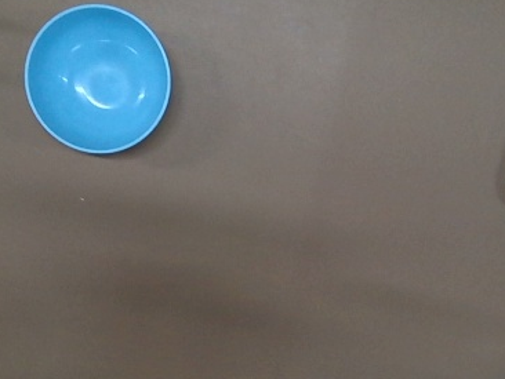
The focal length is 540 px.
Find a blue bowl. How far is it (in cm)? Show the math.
Pixel: (97, 65)
Edge pixels: (97, 4), (97, 153)
Size in pixels = 153 - 4 = 149 px
Physical size ~ 13.7 cm
Depth = focal length * physical size / size in pixels = 540 * 13.7 / 149 = 49.7 cm
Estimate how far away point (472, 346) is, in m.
0.60
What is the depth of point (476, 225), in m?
0.57
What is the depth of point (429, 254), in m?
0.58
